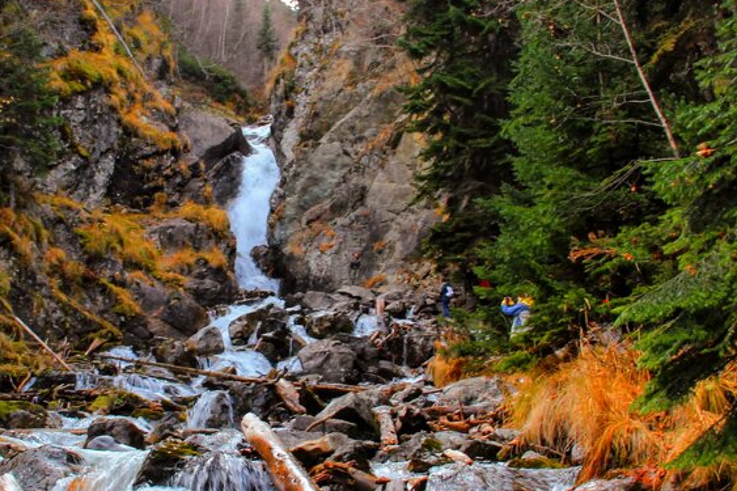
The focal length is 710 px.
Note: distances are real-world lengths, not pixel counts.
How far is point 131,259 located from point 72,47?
9133mm

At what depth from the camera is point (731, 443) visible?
13.2 feet

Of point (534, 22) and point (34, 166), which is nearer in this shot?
point (534, 22)

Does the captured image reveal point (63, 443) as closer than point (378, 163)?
Yes

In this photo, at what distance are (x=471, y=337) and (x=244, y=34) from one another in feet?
167

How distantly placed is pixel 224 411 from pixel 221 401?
375 mm

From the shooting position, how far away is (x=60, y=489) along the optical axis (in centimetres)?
644

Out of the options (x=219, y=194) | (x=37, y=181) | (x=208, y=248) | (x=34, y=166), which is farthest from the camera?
(x=219, y=194)

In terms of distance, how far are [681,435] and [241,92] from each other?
4155 centimetres

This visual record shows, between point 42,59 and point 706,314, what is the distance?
20.5m

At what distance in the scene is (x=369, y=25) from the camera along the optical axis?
30436mm

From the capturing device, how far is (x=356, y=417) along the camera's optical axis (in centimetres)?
905

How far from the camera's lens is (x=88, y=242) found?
21487 millimetres

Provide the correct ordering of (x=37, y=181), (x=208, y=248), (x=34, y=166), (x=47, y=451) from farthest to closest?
(x=208, y=248)
(x=37, y=181)
(x=34, y=166)
(x=47, y=451)

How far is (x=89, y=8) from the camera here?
90.4 ft

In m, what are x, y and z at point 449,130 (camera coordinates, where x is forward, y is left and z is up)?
(16.74, -1.68, 2.55)

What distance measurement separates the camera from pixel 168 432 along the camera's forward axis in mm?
9220

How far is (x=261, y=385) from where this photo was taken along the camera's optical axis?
1212 cm

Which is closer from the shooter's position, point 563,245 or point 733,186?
point 733,186

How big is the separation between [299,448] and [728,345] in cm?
434

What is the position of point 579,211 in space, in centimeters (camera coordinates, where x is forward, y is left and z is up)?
(847, -226, 35)

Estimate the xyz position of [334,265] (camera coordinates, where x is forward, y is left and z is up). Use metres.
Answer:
(26.71, 1.43, -0.78)

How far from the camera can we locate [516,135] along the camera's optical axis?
10191 mm
